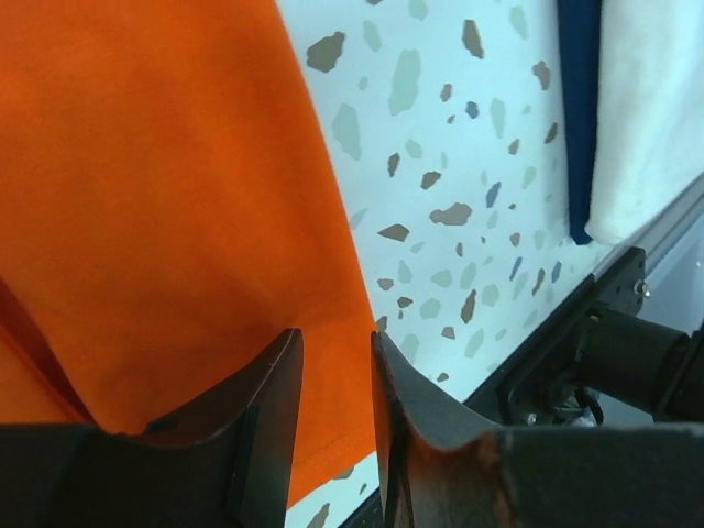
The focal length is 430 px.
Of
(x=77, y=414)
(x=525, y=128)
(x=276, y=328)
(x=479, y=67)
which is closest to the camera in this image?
(x=77, y=414)

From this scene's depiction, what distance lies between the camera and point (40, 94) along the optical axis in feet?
0.342

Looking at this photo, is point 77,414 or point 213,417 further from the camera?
point 77,414

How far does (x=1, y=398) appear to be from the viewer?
111 mm

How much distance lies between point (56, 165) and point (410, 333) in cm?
16.7

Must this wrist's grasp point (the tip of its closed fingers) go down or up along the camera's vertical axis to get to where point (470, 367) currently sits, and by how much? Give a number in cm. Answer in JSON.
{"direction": "down", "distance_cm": 3.8}

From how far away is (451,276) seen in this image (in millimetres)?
233

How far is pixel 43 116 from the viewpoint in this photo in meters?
0.106

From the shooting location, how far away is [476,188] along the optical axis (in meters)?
0.227

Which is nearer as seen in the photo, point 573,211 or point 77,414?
point 77,414

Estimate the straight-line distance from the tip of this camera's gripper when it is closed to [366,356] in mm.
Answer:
46

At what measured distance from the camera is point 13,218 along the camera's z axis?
106 millimetres

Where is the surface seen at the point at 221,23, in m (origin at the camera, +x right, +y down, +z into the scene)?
(-0.040, -0.072, 0.125)

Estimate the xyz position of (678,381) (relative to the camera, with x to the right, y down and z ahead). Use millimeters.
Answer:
(205, 73, 272)

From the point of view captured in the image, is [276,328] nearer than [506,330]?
Yes

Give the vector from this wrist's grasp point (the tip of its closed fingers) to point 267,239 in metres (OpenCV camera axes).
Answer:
(-0.024, -0.034, 0.004)

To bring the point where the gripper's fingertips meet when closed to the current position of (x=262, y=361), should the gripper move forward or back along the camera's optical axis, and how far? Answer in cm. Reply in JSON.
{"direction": "back", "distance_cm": 3.9}

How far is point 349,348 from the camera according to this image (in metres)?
0.184

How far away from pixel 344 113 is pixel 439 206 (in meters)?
0.071

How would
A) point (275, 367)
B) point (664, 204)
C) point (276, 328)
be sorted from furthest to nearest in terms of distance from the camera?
point (664, 204) > point (276, 328) > point (275, 367)

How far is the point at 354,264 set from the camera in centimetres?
17.5

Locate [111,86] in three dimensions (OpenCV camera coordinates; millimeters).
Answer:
(-66, -48, 113)

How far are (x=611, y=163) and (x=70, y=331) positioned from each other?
26.3 centimetres

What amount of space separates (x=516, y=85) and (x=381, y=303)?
0.447 feet

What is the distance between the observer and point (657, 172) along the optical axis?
25.0cm

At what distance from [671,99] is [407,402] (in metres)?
0.230

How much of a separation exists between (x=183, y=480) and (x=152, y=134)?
105 millimetres
